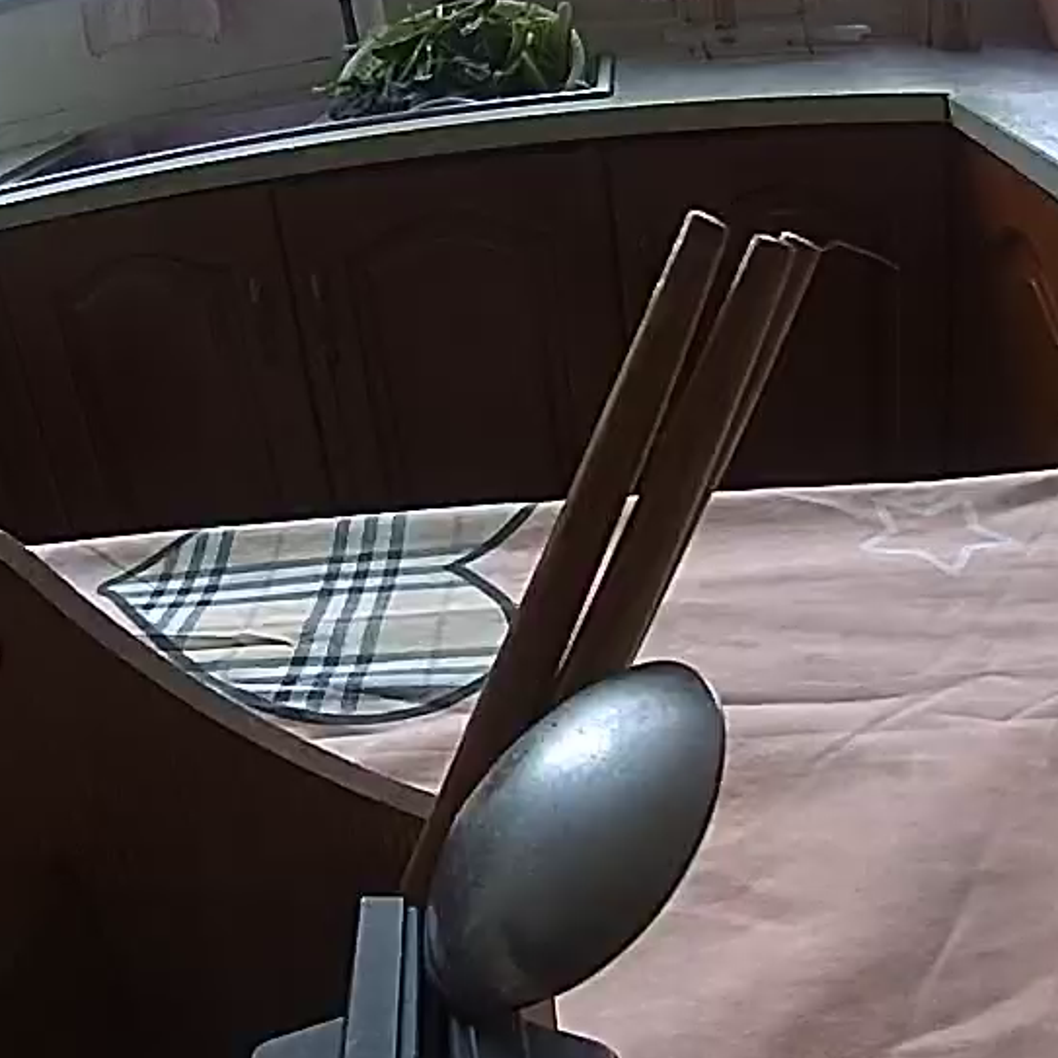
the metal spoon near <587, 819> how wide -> 1.9 cm
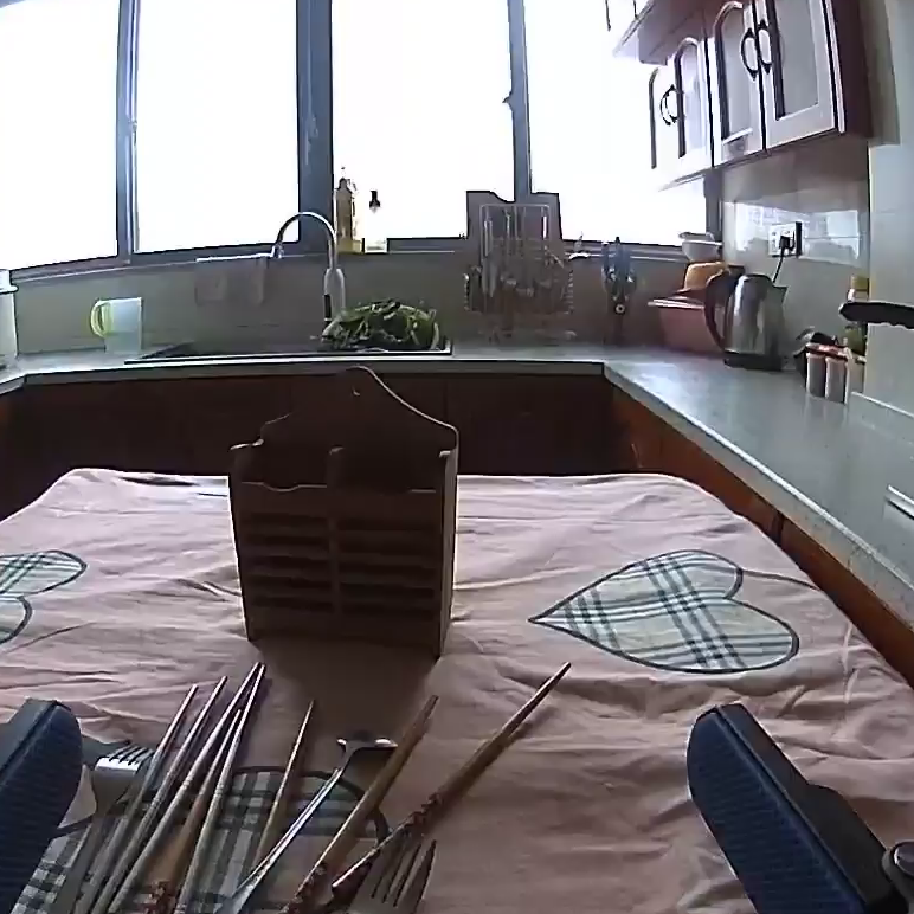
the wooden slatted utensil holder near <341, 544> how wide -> 13.6 cm
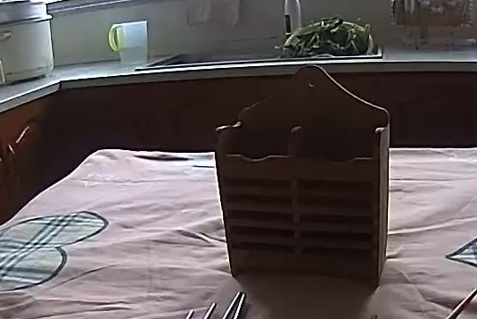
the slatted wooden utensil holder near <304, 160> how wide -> 15.1 cm
